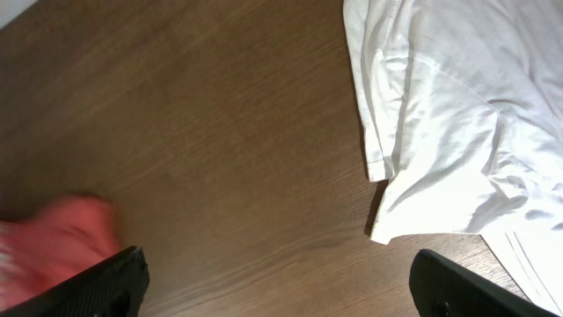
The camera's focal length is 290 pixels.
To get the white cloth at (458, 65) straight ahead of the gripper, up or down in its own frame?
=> Up
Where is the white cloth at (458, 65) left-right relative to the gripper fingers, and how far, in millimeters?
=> Right by 178 millimeters
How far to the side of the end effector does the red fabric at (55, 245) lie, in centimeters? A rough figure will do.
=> Left by 29 centimeters
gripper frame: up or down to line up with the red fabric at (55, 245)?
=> Down
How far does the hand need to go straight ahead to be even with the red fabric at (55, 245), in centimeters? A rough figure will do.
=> ~22 centimeters
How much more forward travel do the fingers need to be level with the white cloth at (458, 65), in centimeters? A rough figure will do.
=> ~23 centimeters
